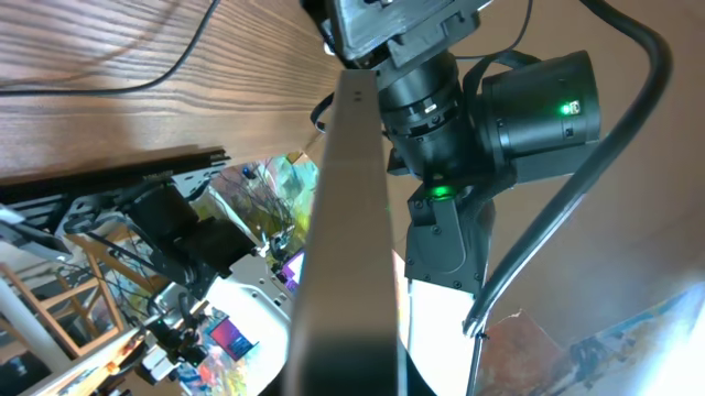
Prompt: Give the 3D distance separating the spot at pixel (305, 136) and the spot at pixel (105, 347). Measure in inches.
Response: 52.8 in

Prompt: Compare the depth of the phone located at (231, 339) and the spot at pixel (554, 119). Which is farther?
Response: The phone located at (231, 339)

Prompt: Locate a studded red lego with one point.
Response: I can't spot any studded red lego.

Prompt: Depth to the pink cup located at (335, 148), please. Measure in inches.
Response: I don't see the pink cup anywhere in the frame.

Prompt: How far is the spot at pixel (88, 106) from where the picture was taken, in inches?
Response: 11.2 in

